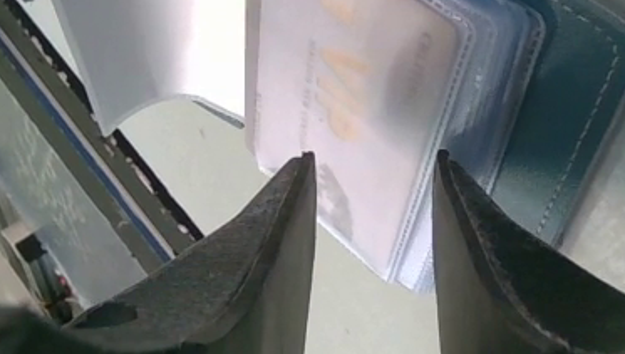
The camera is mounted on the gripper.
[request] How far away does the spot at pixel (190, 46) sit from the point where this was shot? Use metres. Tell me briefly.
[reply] Roughly 0.193 meters.
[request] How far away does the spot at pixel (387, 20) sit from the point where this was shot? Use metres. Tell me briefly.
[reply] Roughly 0.129 meters.
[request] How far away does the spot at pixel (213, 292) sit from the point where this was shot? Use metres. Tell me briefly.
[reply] Roughly 0.084 meters.
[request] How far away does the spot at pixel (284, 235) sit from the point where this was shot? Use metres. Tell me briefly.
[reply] Roughly 0.102 meters.
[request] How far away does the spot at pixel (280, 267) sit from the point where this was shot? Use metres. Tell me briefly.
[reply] Roughly 0.095 meters.
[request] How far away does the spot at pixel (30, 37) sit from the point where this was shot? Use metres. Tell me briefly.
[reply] Roughly 0.419 meters.
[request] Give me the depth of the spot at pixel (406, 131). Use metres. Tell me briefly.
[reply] The spot at pixel (406, 131) sits about 0.143 meters away.
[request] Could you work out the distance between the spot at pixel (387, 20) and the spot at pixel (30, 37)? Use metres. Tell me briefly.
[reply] The distance is about 0.341 meters.
